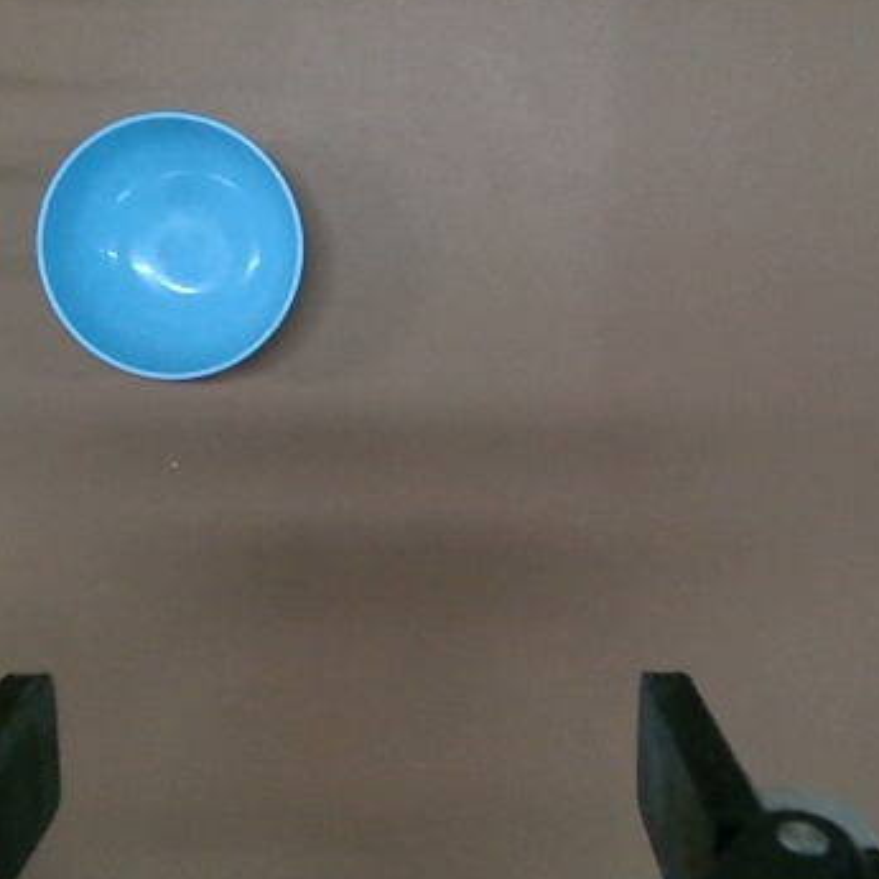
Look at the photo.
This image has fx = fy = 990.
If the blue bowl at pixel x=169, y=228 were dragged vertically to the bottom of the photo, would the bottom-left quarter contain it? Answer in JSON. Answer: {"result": "yes"}
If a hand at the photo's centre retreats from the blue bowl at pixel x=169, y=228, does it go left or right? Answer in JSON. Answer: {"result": "right"}
